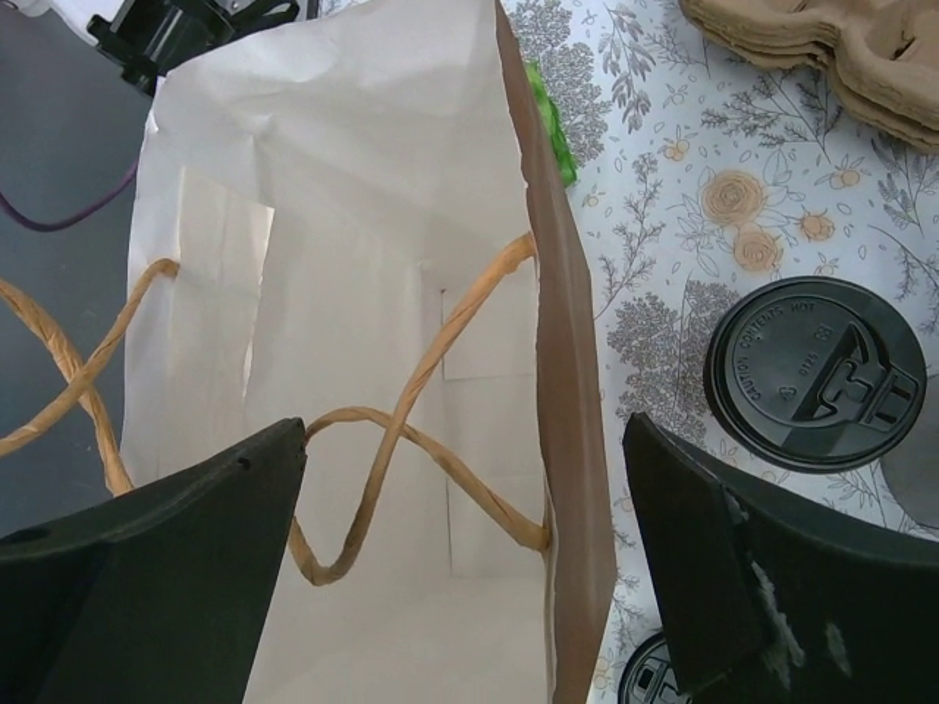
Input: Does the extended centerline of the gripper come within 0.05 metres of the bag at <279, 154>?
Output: No.
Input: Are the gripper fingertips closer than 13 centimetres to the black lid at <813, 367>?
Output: No.
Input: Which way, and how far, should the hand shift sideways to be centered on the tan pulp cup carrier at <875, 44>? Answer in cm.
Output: The lateral move that lines the hand up with the tan pulp cup carrier at <875, 44> is 22.8 centimetres to the right.
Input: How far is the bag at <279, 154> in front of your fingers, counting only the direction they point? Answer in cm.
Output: Measured along the approach axis, the fingertips are short of the bag at <279, 154> by 12.6 centimetres.
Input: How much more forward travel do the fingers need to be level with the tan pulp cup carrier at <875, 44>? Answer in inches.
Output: The forward distance from the fingertips along the approach axis to the tan pulp cup carrier at <875, 44> is 10.3 inches.
